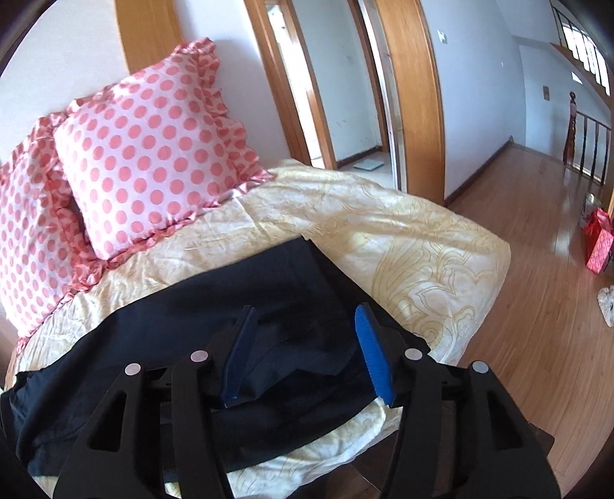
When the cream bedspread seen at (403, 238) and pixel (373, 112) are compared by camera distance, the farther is pixel (373, 112).
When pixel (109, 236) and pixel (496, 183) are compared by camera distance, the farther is pixel (496, 183).
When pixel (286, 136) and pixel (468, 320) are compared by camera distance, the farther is pixel (286, 136).
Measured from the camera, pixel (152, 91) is 31 centimeters away.
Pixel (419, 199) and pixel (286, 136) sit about 52 centimeters from each other.
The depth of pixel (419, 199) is 27 centimeters.
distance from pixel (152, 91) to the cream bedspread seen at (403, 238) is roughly 51 centimeters
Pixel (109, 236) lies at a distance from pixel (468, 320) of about 58 centimeters.
